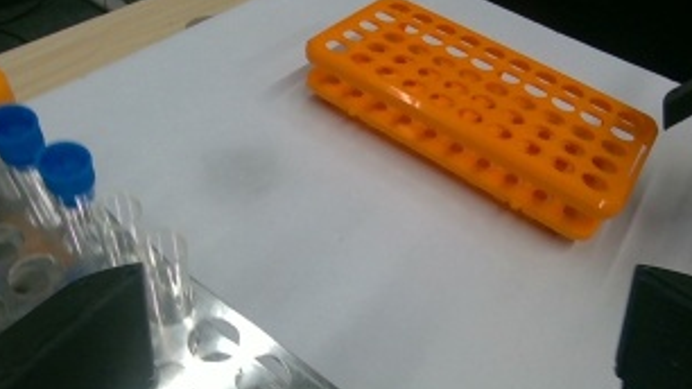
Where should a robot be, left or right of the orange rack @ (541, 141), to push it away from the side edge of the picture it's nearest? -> Right.
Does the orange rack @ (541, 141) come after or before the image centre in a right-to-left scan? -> Before.
